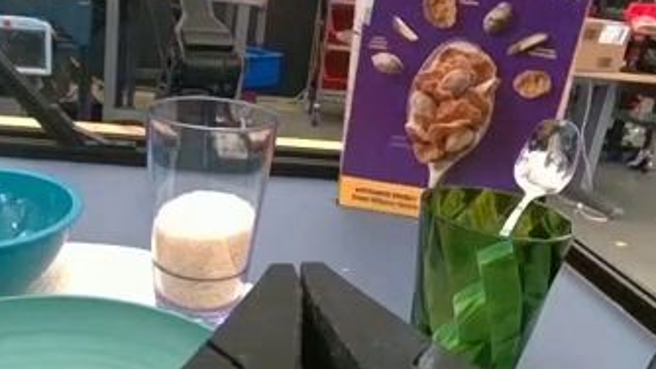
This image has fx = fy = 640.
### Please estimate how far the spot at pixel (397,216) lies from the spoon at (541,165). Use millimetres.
271 millimetres

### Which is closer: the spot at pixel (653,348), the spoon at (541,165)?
The spoon at (541,165)

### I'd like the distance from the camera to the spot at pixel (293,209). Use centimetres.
66.4 centimetres

